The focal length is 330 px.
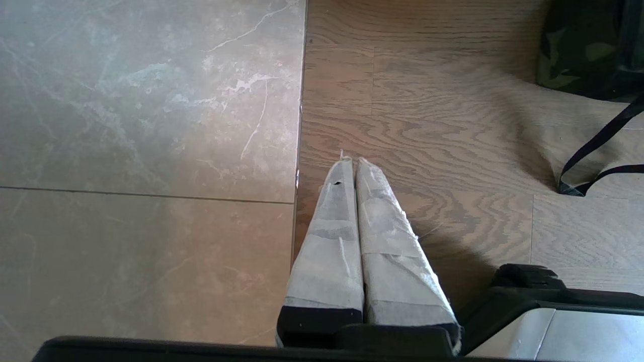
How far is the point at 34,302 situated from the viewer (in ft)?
1.957

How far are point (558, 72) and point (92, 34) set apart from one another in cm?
84.2

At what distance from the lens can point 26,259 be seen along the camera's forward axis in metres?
0.597

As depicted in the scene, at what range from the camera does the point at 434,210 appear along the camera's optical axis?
0.595 m

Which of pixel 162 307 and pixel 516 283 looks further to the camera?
pixel 162 307

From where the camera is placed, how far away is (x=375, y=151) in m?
0.596

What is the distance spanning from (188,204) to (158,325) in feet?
0.746

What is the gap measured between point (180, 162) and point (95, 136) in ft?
0.556

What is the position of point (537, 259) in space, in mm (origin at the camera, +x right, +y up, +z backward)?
(393, -136, -595)

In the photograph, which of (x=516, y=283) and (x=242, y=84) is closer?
(x=516, y=283)

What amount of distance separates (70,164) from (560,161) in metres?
0.910

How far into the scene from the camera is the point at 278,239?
589 mm

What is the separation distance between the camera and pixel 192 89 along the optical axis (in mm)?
595

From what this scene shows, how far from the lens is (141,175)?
59.0 cm

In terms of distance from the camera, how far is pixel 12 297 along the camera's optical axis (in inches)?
23.59

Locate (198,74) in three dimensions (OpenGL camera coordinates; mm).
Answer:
(-234, 208, -596)

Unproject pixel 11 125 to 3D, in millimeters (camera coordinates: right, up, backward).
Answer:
(-586, 113, -597)

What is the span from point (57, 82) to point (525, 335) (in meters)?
0.839

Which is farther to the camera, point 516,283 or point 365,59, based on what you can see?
point 365,59

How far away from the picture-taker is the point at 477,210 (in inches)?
23.44

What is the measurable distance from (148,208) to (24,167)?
0.249m
